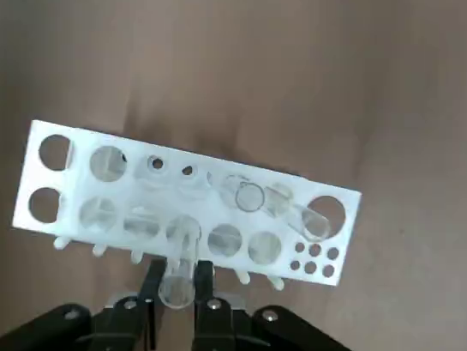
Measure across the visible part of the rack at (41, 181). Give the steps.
Actual span: about 21.7 cm
Edges: (21, 178), (347, 245)
Span in the image = sqrt((347 - 21)^2 + (245 - 178)^2) = 333 px
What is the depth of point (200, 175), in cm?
21.0
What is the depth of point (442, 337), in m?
0.346
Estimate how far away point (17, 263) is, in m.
0.299
